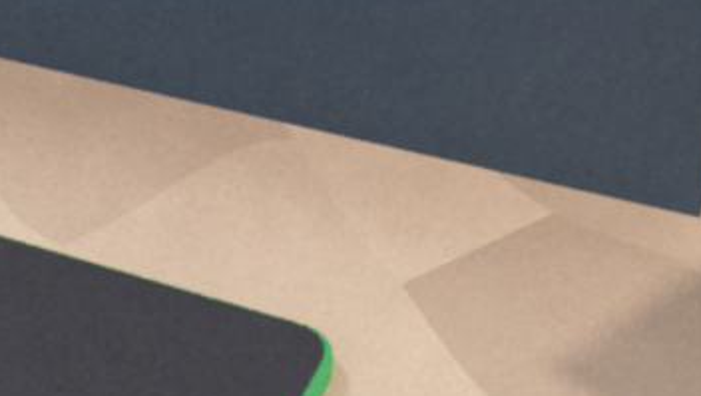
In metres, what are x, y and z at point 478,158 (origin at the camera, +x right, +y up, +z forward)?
(0.032, 0.010, 0.509)

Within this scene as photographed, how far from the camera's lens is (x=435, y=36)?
48.9 centimetres

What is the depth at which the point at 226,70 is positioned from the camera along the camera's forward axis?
1.695ft

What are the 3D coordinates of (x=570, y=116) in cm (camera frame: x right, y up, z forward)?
(5.3, 2.0, 49.2)

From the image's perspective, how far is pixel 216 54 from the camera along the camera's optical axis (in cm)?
51.4

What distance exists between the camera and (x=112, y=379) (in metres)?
0.440

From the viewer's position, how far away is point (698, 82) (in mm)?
474

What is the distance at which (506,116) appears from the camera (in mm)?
498

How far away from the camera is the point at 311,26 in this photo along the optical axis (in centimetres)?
49.9

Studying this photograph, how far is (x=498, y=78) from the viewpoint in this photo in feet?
1.611

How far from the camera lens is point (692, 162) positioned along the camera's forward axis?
489mm
